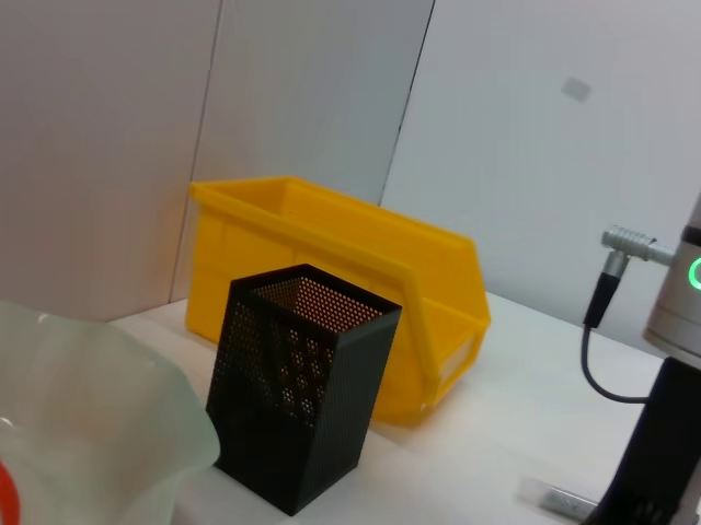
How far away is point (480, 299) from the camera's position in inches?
21.45

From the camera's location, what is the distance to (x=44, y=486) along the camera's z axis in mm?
335

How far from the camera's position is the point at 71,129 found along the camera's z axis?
0.425 meters

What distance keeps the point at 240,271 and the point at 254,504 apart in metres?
0.184

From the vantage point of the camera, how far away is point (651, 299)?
80.7 cm

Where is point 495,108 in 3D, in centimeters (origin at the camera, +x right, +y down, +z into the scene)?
(18.9, -19.5, 83.4)

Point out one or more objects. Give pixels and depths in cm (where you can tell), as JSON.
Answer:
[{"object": "pen holder", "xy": [301, 400], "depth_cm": 34.3}, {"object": "yellow trash can", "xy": [341, 272]}]

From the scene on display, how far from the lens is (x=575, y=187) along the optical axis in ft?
2.674

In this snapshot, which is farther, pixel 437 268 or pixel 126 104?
pixel 437 268

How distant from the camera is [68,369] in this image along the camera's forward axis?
37.5cm

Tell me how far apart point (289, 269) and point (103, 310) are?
19.1cm

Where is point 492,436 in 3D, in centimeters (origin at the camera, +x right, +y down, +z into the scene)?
(11.0, 12.8, 49.6)

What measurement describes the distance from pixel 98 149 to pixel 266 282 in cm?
16.3

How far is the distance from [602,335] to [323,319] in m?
0.545

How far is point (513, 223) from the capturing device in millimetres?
854

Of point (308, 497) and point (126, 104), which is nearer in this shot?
point (308, 497)

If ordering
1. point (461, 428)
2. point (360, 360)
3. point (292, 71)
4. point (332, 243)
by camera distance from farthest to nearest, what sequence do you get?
point (292, 71), point (461, 428), point (332, 243), point (360, 360)

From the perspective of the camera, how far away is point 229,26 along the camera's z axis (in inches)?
20.42
